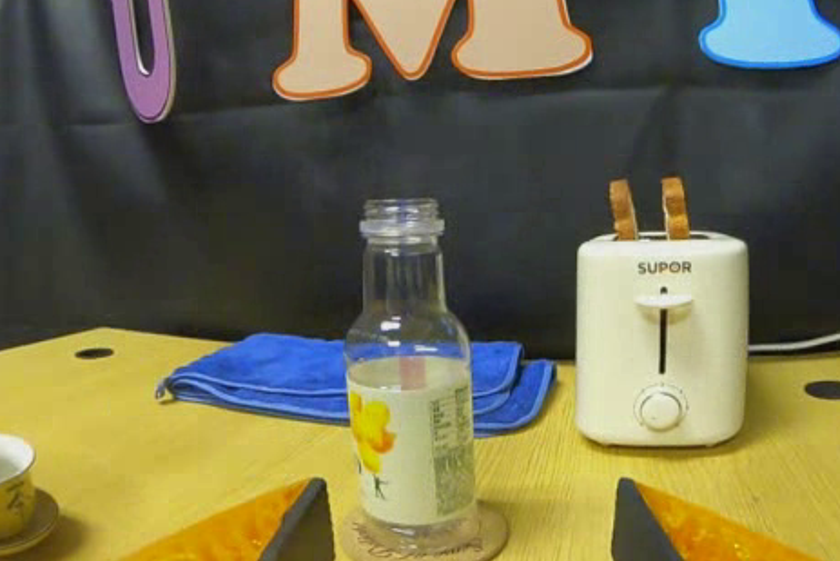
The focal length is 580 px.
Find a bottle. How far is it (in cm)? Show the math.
Location: (403, 342)
Opposite edges: (348, 380), (469, 373)
Span in the image = √((469 − 348)² + (380 − 373)²) = 121 px
True span ≈ 4.7 cm
Distance from the camera = focal length × true span ÷ span in the image = 580 × 4.7 ÷ 121 = 22.5 cm
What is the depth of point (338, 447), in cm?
34.9
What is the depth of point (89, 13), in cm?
64.7
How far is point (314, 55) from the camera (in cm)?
54.4
